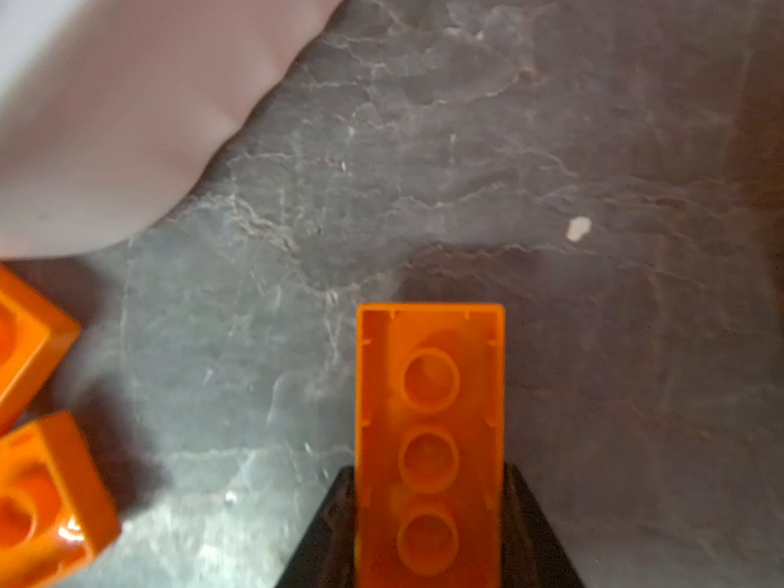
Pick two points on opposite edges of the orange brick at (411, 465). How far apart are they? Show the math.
Actual size ~ 3.1 cm
Edge pixels: (356, 465), (502, 466)
Apparent size = sqrt((502 - 356)**2 + (466 - 465)**2) = 146 px
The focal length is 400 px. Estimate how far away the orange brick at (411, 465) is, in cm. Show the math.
Depth = focal length * actual size / apparent size = 400 * 3.1 / 146 = 8.5 cm
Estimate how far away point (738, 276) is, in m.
0.112
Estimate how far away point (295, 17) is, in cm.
8.6
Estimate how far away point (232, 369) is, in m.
0.105
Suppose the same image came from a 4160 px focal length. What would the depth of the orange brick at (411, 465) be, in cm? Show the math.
Depth = focal length * actual size / apparent size = 4160 * 3.1 / 146 = 88.3 cm
